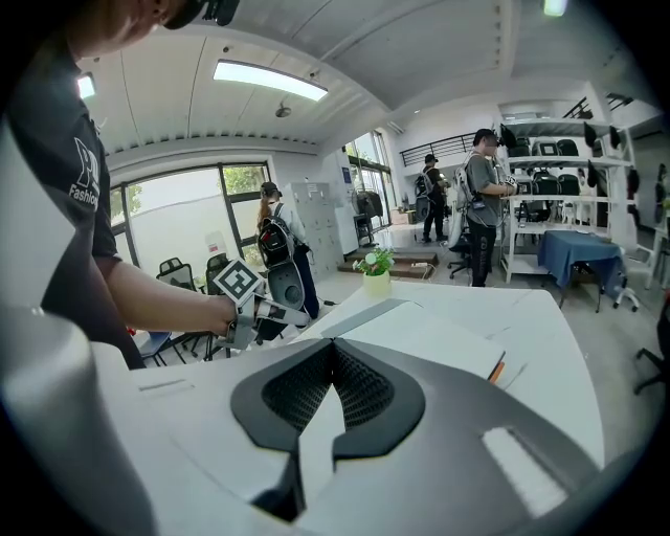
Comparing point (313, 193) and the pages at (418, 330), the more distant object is point (313, 193).
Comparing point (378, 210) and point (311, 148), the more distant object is point (378, 210).
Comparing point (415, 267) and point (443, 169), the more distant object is point (443, 169).
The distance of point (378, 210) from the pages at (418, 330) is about 4.53 m.
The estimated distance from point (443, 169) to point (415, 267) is 5.66 m.
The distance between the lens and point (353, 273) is 2.99 m.
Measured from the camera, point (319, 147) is 3.21 m away.
